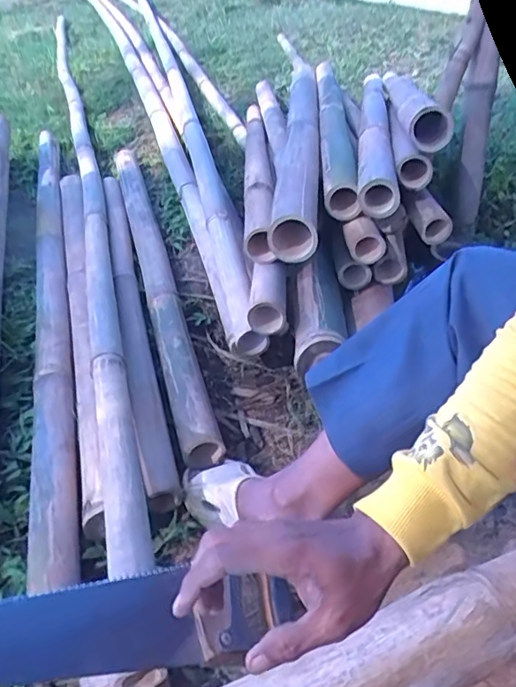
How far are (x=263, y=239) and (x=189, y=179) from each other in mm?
619

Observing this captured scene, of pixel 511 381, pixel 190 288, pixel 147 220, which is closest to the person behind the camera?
pixel 511 381

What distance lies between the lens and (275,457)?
2.884 ft

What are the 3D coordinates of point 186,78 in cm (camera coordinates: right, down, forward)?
(-23.1, -86.3, 173.9)

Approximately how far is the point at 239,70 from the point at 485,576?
180.5 centimetres

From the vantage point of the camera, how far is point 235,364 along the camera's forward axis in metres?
1.02

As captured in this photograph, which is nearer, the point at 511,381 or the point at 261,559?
the point at 261,559

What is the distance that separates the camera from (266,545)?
0.35 metres

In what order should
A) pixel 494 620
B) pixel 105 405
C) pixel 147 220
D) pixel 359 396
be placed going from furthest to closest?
pixel 147 220, pixel 105 405, pixel 359 396, pixel 494 620

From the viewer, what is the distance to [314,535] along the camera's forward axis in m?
0.36

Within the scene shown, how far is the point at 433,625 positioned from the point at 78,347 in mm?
731

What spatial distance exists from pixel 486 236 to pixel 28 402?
0.98 meters

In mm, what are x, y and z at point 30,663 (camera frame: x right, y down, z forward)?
(-186, 262, 438)

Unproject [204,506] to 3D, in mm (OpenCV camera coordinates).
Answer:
(-76, 231, 759)

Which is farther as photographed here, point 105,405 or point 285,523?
point 105,405

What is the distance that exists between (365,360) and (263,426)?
0.32 metres

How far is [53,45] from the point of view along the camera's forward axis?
2.35 m

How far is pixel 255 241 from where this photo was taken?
798mm

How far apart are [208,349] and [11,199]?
2.447 feet

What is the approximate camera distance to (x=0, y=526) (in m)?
0.77

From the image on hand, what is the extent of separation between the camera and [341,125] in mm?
1095

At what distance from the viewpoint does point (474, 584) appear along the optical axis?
1.771 feet

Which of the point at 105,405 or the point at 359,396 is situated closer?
the point at 359,396
